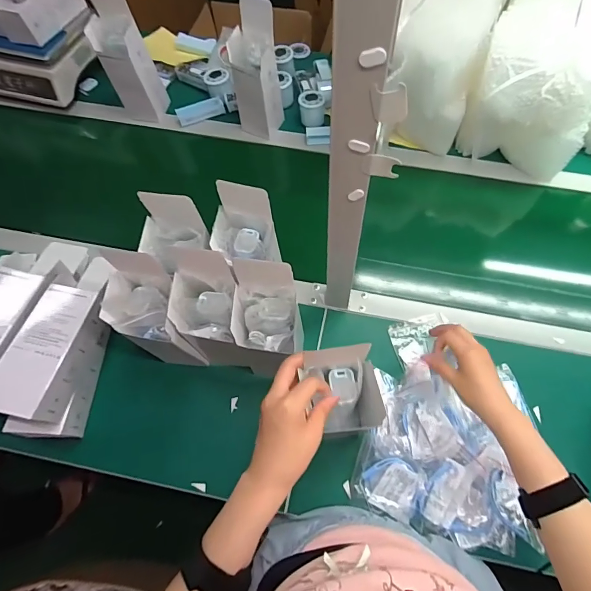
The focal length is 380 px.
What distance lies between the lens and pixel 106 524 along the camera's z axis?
3.892 ft

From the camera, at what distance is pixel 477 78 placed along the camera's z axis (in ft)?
2.034

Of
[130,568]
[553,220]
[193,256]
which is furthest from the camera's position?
[130,568]

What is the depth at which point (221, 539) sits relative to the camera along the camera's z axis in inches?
14.21

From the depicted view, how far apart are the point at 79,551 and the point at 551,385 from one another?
1249 mm

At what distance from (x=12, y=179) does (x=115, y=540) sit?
3.517ft

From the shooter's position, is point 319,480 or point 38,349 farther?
point 319,480

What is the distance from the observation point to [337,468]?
1.886ft

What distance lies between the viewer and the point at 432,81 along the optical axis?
1.813ft

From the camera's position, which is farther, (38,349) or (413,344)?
(413,344)

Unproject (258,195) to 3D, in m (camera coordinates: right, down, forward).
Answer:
(-0.044, -0.126, 0.468)

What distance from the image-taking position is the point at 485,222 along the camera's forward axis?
0.869 meters

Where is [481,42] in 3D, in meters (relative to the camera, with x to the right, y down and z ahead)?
(0.308, -0.417, 0.561)

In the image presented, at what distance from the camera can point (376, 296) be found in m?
0.660

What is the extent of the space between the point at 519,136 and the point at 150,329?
723 mm

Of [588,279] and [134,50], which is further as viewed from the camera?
[588,279]

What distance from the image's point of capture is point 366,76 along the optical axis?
0.794 ft

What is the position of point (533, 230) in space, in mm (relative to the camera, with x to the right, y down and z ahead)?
(681, -188, 1011)

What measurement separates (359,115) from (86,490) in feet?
4.473

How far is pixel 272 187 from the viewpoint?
3.186ft

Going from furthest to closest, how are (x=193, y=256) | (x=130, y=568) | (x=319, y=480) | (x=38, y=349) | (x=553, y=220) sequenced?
(x=130, y=568) → (x=553, y=220) → (x=319, y=480) → (x=38, y=349) → (x=193, y=256)

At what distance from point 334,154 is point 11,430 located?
542mm

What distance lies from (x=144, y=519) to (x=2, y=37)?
1.251m
